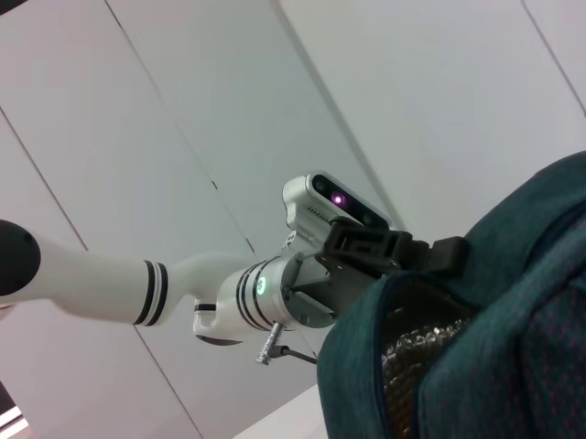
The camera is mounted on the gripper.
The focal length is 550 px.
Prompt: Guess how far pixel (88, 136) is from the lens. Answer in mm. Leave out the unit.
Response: 1395

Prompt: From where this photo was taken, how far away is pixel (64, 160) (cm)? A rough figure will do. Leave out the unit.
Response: 139

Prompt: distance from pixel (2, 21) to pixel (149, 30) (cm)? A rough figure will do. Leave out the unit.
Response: 36

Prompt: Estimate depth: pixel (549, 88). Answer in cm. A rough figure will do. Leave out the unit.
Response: 65

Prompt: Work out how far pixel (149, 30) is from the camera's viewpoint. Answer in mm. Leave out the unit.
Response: 1405

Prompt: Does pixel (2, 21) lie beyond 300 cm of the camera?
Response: no

